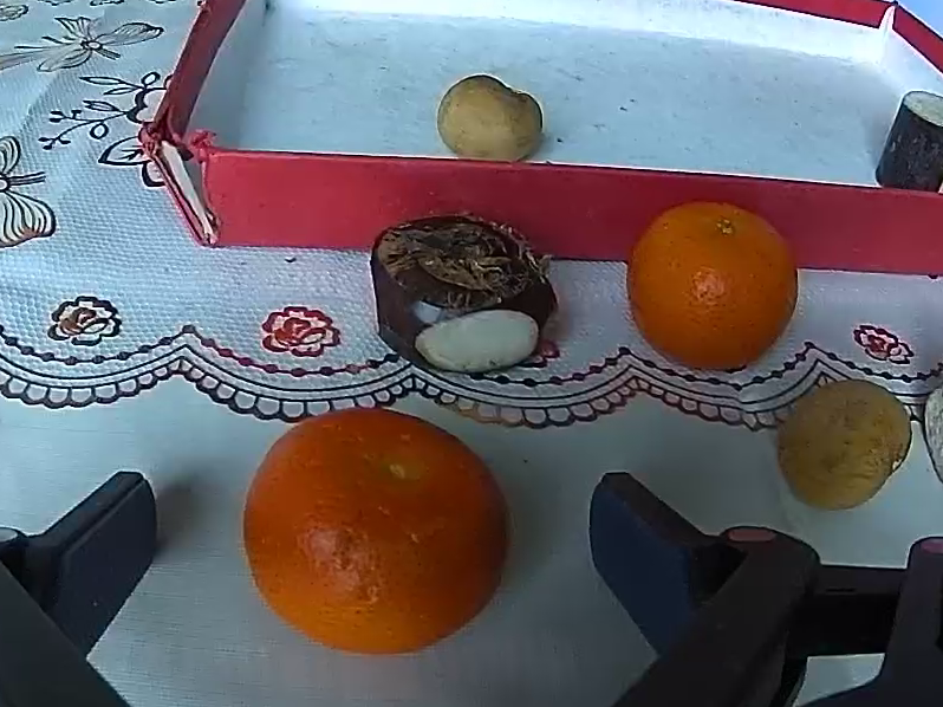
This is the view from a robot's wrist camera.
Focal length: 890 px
| depth of the red tray (cm) | 22.5 |
| depth of the small brown fruit (cm) | 25.9 |
| depth of the large orange (cm) | 13.0 |
| range the small brown fruit at (489, 115) to the large orange at (376, 530) (cm) | 15.8 |
| the large orange - width (cm) | 4.3 |
